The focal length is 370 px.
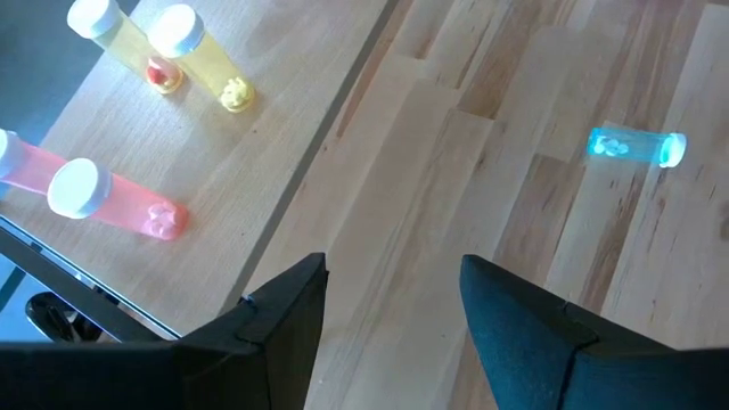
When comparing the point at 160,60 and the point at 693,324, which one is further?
the point at 693,324

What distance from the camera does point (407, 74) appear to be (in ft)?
1.26

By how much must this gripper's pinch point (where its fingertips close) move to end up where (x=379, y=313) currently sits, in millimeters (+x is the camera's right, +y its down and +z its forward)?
(1, 72, 209)

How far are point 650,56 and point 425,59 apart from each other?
0.672 feet

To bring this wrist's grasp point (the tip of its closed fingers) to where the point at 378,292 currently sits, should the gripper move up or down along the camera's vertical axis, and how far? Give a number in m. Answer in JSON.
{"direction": "down", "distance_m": 0.055}

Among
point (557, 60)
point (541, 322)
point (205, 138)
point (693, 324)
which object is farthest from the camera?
point (557, 60)

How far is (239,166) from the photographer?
8.53 inches

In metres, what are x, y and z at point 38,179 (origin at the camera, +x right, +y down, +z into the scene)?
(-0.175, -0.015, 0.194)

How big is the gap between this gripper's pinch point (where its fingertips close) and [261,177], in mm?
129

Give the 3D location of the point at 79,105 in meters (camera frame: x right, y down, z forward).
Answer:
(-0.208, -0.074, 0.264)

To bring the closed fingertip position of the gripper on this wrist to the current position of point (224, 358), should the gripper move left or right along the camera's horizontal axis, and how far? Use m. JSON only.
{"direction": "left", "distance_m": 0.027}

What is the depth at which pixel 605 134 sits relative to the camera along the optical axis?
0.31 meters

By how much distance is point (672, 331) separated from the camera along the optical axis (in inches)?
10.54

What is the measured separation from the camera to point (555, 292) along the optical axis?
0.961 feet

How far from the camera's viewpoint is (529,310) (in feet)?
0.23

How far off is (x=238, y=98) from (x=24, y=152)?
0.360 ft

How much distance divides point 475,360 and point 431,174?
163 millimetres

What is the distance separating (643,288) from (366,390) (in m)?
0.23

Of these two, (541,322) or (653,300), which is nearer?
(541,322)

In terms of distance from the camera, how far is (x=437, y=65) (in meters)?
0.38

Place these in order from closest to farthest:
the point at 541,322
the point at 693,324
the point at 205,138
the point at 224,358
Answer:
1. the point at 224,358
2. the point at 541,322
3. the point at 205,138
4. the point at 693,324

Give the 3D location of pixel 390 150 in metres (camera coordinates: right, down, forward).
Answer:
(0.023, -0.056, 0.363)

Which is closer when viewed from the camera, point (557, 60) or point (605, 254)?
point (605, 254)

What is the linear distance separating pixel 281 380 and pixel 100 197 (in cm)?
14.2

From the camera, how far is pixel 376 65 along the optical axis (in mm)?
397

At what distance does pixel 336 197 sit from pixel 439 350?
6.50 inches

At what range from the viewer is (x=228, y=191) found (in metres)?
0.21
